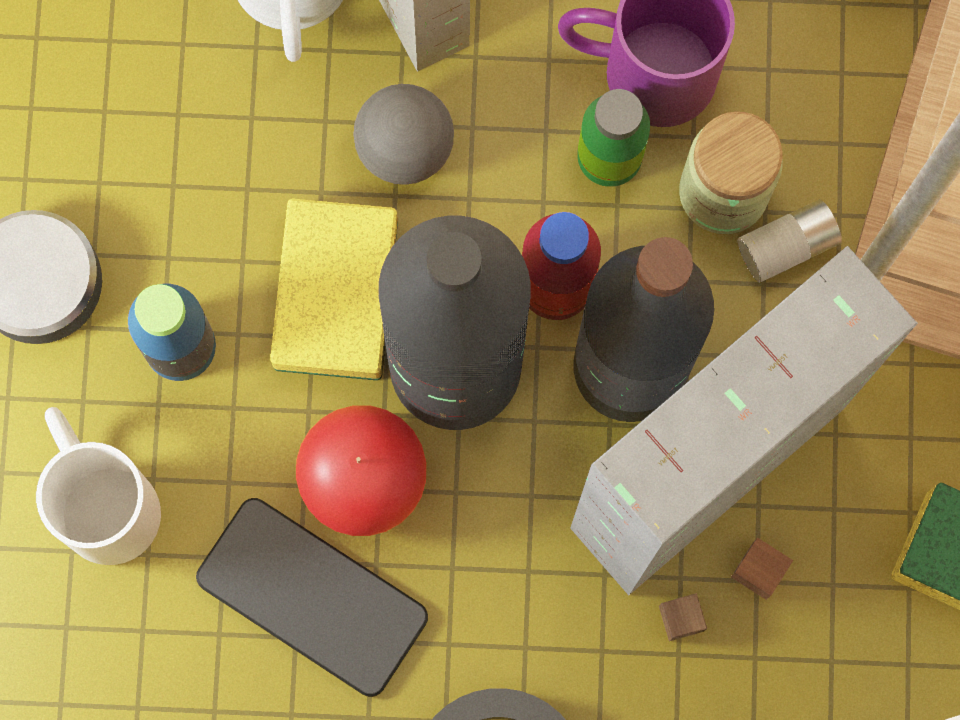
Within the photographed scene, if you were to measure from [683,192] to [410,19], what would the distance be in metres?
0.22

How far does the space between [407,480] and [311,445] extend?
0.07 m

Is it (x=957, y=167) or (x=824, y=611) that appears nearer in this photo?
(x=957, y=167)

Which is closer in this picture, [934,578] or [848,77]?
[934,578]

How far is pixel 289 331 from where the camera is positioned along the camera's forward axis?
167.0cm

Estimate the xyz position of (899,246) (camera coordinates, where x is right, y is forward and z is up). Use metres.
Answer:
(0.240, 1.458, 0.065)

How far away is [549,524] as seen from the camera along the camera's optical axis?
5.503ft

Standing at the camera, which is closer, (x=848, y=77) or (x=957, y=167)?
(x=957, y=167)

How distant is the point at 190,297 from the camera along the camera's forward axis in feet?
5.29

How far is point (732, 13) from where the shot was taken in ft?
5.34

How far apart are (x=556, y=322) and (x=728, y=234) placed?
0.13 metres

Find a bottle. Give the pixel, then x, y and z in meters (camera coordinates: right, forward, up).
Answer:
(642, 329), at (0.094, 1.475, 0.018)

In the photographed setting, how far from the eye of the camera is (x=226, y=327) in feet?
5.58

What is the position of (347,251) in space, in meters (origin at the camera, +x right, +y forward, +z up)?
(-0.087, 1.681, 0.071)

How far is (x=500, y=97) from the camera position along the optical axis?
1.73 meters

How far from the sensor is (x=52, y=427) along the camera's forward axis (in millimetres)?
1604

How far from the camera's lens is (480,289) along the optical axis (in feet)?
4.66

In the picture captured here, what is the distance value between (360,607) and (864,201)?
43.5 centimetres

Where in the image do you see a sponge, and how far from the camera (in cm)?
(332,289), 167.6 cm
